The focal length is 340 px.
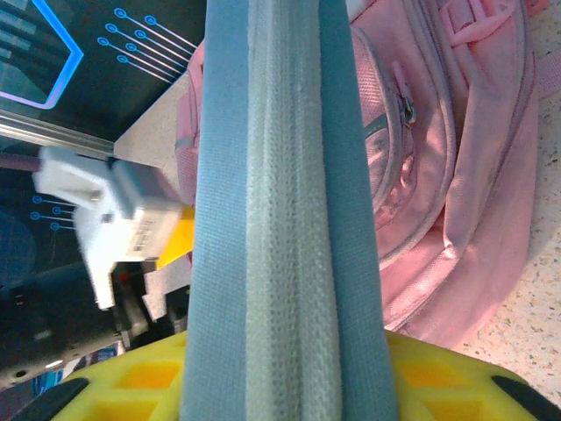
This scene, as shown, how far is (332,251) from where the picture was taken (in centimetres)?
6.7

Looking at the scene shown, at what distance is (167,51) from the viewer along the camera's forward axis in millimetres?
593

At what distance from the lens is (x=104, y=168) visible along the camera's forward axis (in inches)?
6.70

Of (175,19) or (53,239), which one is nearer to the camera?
(175,19)

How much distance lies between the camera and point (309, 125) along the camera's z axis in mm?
68

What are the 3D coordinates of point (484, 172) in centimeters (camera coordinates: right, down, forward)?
(12.8, -2.6, 21.5)

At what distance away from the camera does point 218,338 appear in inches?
2.44

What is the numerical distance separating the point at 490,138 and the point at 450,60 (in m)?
0.060

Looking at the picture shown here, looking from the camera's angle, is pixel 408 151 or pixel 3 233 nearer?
pixel 408 151

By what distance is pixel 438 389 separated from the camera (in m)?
0.059

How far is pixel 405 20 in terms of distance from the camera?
0.236 m

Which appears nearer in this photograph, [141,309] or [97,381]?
[97,381]

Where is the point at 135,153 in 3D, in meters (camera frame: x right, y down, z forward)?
(-0.310, -0.127, 0.723)

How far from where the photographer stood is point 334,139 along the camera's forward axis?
2.86 inches

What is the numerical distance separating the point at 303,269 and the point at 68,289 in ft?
0.624

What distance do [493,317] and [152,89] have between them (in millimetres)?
690

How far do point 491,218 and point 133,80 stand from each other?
25.91 inches
